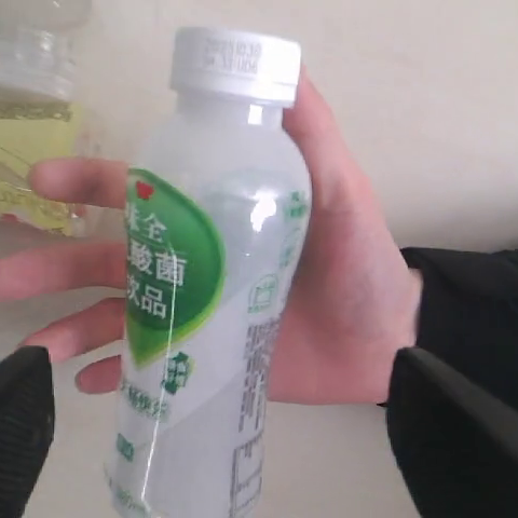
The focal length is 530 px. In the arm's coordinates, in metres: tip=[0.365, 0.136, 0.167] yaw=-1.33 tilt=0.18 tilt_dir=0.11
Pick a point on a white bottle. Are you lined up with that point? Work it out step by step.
White bottle: at (219, 194)
Where the gripper would land: (212, 319)
Offset right in the image: about 0.001 m
Offset up in the image: about 0.038 m
Image right, in the arm's axes = (cos(yaw), sin(yaw)) = (cos(-1.33), sin(-1.33)) = (0.238, -0.971)
Image up, in the arm's axes = (-sin(yaw), cos(yaw)) = (0.971, 0.238)
Move = offset right * image right + offset up * image up = 0.001 * (0.238, -0.971) + 0.038 * (0.971, 0.238) = (0.037, 0.008) m
Target = tip + move = (0.365, 0.136) + (0.037, 0.008) = (0.402, 0.144) m
Distance to move = sqrt(0.037^2 + 0.008^2) = 0.038 m
Lined up (within 0.02 m)? 0.038 >= 0.02, so no
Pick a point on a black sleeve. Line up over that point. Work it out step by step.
Black sleeve: at (493, 308)
Where the gripper would land: (212, 319)
Offset right in the image: about 0.116 m
Offset up in the image: about -0.012 m, after correcting for the viewing angle (in raw pixels, the point is above the landing spot)
Image right, in the arm's axes = (cos(yaw), sin(yaw)) = (cos(-1.33), sin(-1.33)) = (0.238, -0.971)
Image up, in the arm's axes = (-sin(yaw), cos(yaw)) = (0.971, 0.238)
Move = offset right * image right + offset up * image up = 0.116 * (0.238, -0.971) + (-0.012) * (0.971, 0.238) = (0.016, -0.115) m
Target = tip + move = (0.365, 0.136) + (0.016, -0.115) = (0.381, 0.021) m
Distance to move = sqrt(0.016^2 + (-0.115)^2) = 0.116 m
Lined up before moving (within 0.02 m)? 0.116 >= 0.02, so no
